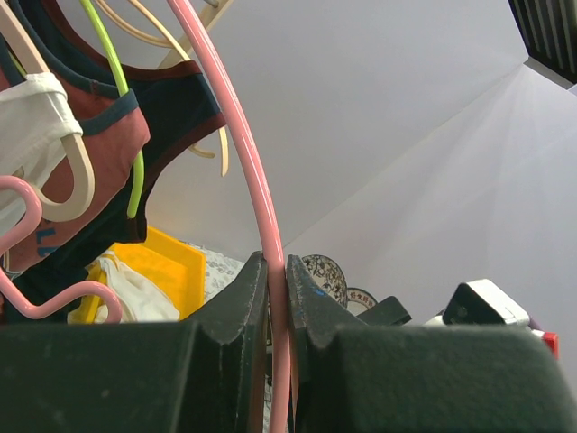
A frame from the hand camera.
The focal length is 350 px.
Q1. What depth would a depth sensor at the camera report for pixel 435,195?
[A] 43.2 cm
[B] 20.9 cm
[C] 89.2 cm
A1. C

Q2. What depth would a depth sensor at the camera report for pixel 343,231?
[A] 106.2 cm
[B] 52.2 cm
[C] 25.7 cm
[D] 216.0 cm
A2. A

Q3. What depth would a depth sensor at the camera report for pixel 508,53?
[A] 83.7 cm
[B] 153.9 cm
A3. A

Q4. What depth would a depth sensor at the camera report for pixel 456,56?
[A] 174.3 cm
[B] 38.1 cm
[C] 81.4 cm
[D] 17.8 cm
A4. C

Q5. What depth would a depth sensor at the camera report for pixel 287,308?
[A] 18.8 cm
[B] 12.8 cm
[C] 8.8 cm
A5. B

Q6. What depth would a depth sensor at the camera report for pixel 224,142?
[A] 73.2 cm
[B] 48.2 cm
A6. B

Q7. I'd like the distance from the camera to pixel 447,35.
[A] 43.0 cm
[B] 24.0 cm
[C] 77.3 cm
[D] 13.3 cm
A7. C

